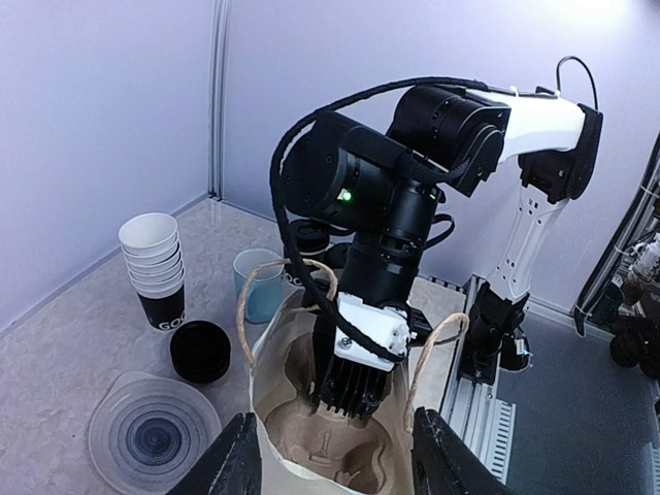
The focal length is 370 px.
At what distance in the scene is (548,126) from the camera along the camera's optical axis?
0.30 meters

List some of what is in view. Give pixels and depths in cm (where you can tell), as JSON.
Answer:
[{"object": "loose black lid", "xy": [200, 350], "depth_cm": 49.9}, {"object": "carrier", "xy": [330, 449]}, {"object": "bag", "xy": [271, 340]}]

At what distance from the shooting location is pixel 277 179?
0.23 metres

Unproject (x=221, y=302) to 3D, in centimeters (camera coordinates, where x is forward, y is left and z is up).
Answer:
(64.3, 20.1, -10.0)

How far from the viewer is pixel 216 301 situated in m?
0.64

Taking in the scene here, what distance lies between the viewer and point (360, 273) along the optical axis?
26.8 centimetres

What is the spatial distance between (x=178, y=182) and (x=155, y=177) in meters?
0.09

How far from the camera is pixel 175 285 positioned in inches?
20.18

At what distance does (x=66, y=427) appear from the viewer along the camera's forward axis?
1.239ft

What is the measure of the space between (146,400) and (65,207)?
15.99 inches

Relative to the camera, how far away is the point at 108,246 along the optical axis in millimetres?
713

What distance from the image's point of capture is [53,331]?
50.3cm

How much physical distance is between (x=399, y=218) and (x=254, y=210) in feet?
2.64

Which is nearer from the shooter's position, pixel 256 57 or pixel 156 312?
pixel 156 312

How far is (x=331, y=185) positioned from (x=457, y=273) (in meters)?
0.72

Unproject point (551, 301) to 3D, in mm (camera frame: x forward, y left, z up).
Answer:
(763, -531, -129)

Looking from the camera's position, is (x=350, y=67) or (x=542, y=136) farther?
(x=350, y=67)

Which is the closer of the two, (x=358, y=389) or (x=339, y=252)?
(x=358, y=389)
